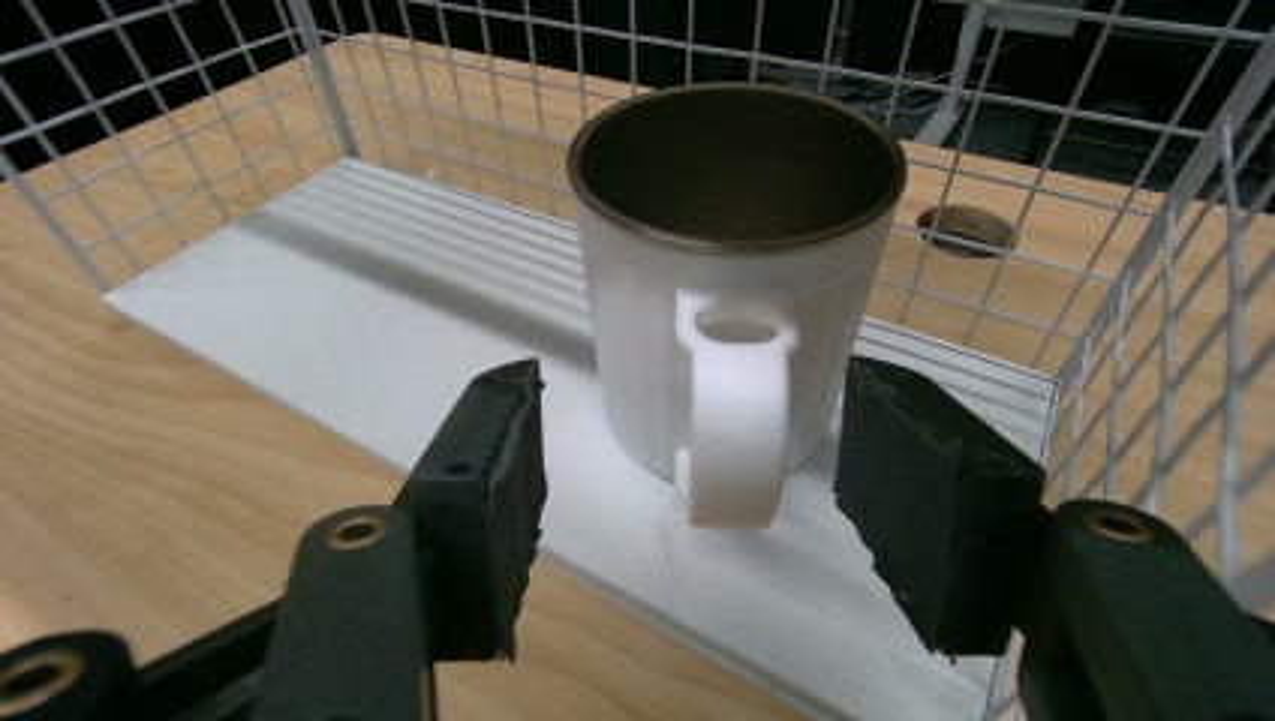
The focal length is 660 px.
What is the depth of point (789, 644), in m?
0.180
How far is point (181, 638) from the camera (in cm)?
20.4
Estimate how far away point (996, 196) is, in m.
0.362
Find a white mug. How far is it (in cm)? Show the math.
Location: (738, 175)
Opposite edges: (644, 465), (762, 86)
Size in the image = sqrt((762 - 644)**2 + (465 - 86)**2) = 397 px
Real size ~ 12.5 cm
Distance from the camera = focal length * real size / size in the image = 660 * 12.5 / 397 = 20.8 cm
